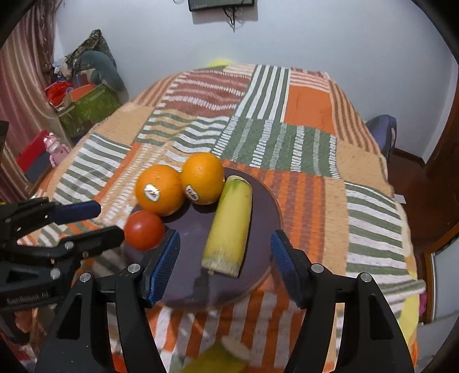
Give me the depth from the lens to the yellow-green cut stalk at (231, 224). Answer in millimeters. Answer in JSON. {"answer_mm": 170}
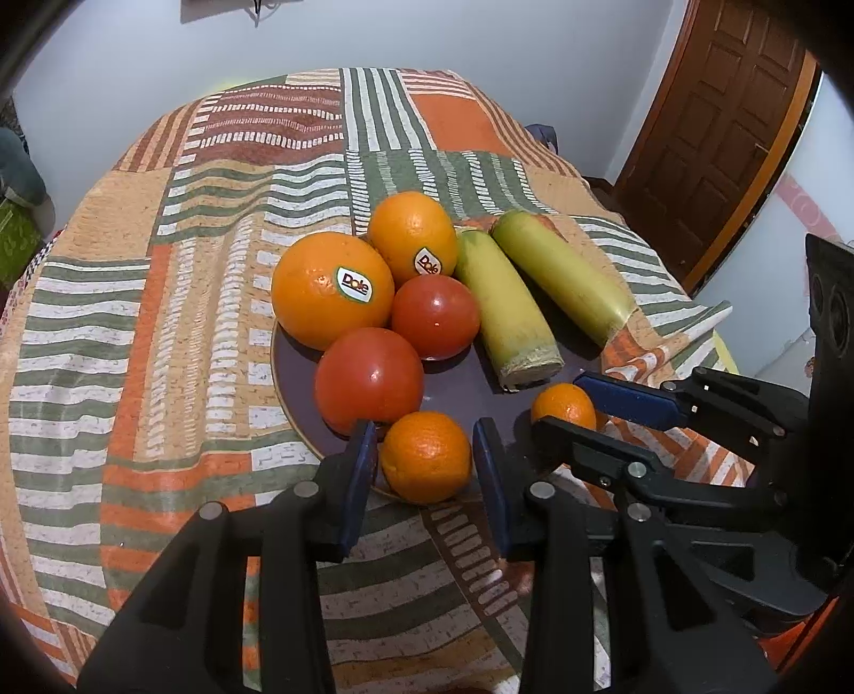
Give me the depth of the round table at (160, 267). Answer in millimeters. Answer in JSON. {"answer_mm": 199}
